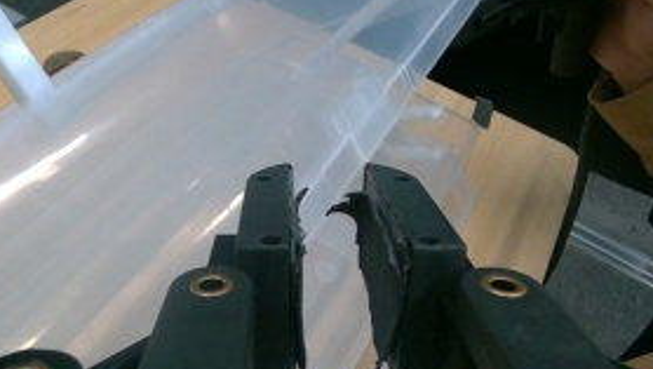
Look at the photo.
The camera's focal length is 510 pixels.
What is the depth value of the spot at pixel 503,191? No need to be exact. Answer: I'd estimate 0.52 metres.
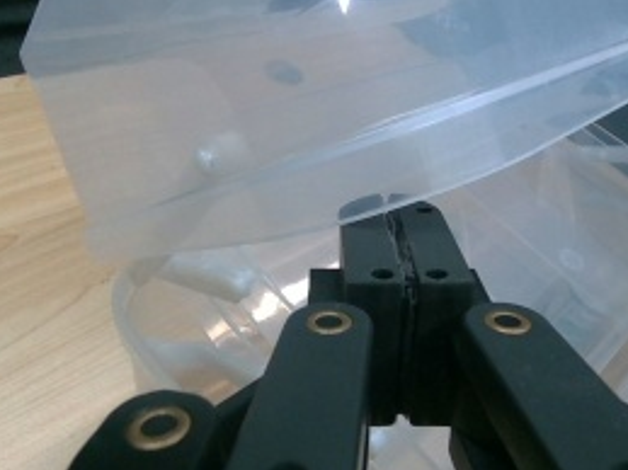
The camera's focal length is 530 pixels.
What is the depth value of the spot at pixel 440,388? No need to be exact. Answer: I'd estimate 0.09 metres.
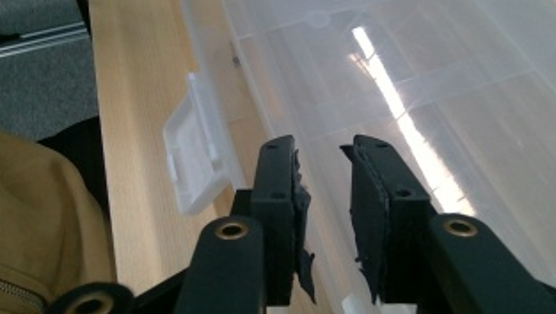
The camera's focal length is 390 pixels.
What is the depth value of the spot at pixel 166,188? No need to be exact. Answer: I'd estimate 0.30 metres.
